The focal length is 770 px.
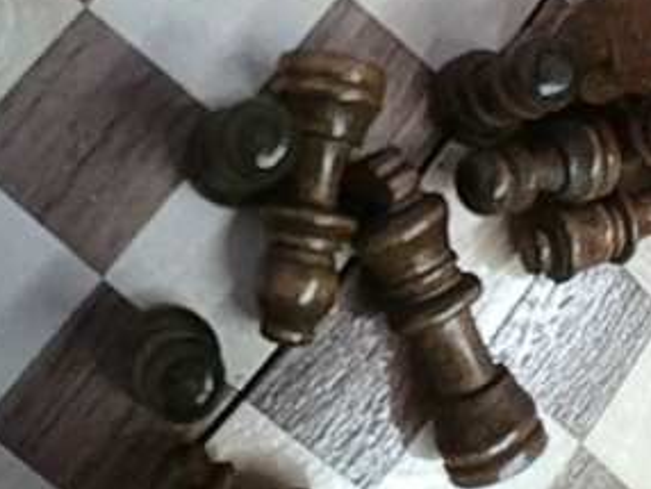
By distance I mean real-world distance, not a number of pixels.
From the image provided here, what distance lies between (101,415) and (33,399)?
11mm

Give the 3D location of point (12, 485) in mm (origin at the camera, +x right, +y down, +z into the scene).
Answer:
(-47, 39, 109)

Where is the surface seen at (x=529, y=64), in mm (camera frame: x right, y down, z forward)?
(29, -24, 104)

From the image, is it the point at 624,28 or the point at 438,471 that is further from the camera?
the point at 438,471

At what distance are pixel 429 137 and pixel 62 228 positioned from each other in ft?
0.201

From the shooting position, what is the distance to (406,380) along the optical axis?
0.416 feet

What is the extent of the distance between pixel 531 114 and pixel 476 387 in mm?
41

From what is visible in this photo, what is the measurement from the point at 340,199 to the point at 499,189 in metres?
0.024

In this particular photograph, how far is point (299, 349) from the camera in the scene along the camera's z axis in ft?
0.398

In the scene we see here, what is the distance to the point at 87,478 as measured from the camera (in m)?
0.112

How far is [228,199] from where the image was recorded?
114 mm

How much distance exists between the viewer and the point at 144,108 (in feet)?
0.375

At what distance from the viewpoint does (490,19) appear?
131 mm

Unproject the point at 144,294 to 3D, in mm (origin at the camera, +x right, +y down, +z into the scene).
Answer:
(-27, 8, 115)

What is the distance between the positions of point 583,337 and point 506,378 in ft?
0.092

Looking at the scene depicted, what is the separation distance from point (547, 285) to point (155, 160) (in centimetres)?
7.2

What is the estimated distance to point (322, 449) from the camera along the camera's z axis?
0.404 feet

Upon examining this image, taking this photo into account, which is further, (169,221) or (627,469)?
(627,469)

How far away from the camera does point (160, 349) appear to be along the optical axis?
0.091m

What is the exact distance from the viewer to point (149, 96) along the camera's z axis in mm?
115

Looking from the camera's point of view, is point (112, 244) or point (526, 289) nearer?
point (112, 244)
